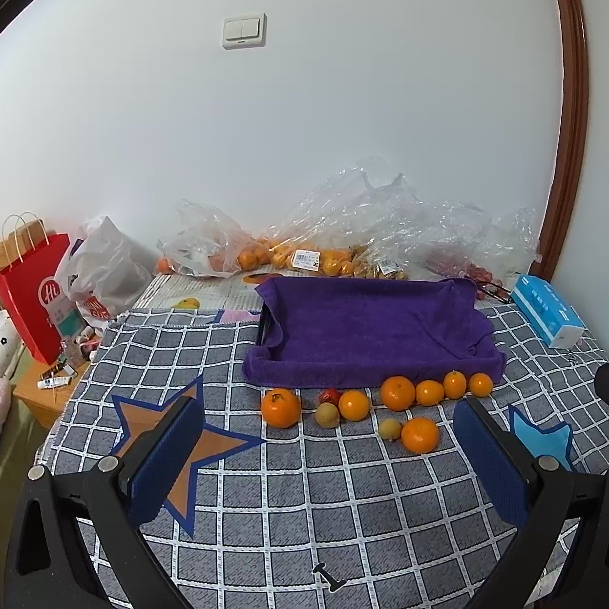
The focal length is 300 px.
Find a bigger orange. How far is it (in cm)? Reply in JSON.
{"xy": [281, 408], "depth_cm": 29.4}
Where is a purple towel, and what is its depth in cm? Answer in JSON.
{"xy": [373, 326], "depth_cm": 45.8}
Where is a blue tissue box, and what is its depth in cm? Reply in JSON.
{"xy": [547, 316], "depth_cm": 43.3}
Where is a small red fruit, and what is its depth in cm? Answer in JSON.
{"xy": [329, 395], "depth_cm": 32.5}
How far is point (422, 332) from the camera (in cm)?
45.1
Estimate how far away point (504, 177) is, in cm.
58.3
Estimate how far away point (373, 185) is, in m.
0.598
